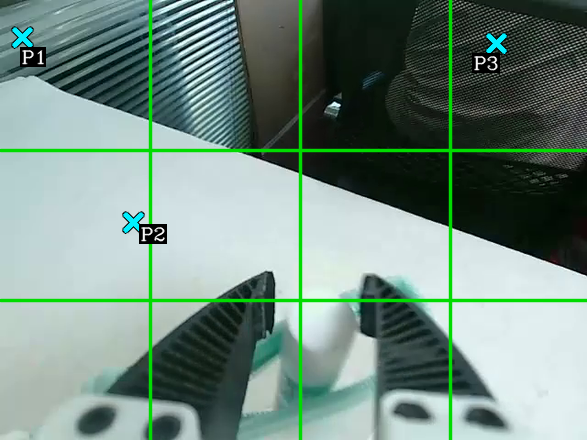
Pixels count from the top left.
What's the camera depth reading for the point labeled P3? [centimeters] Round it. Approx. 63cm.
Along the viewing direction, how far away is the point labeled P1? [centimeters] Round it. Approx. 64cm.
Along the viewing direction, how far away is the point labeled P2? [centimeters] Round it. Approx. 44cm.
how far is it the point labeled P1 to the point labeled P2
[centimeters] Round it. Approx. 44cm.
